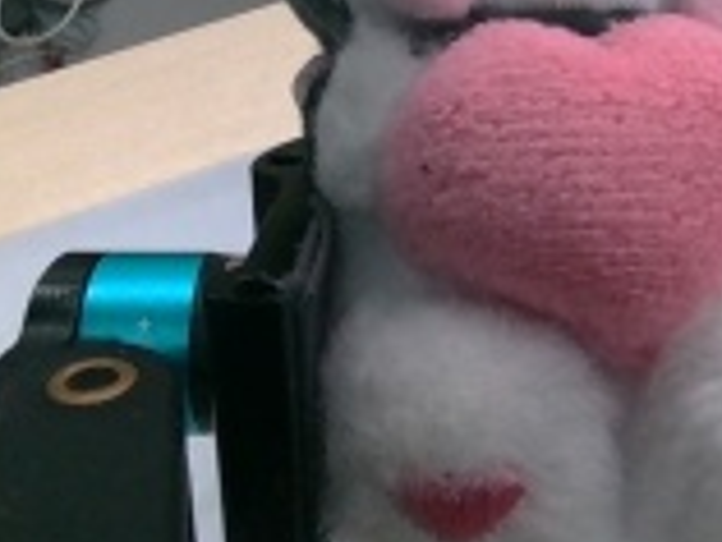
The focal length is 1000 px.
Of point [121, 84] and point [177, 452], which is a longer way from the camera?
Point [121, 84].
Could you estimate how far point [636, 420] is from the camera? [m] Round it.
About 0.07 m.
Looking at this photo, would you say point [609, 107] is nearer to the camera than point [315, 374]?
Yes.
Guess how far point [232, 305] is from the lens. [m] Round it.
About 0.08 m.
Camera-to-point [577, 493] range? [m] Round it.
About 0.07 m.
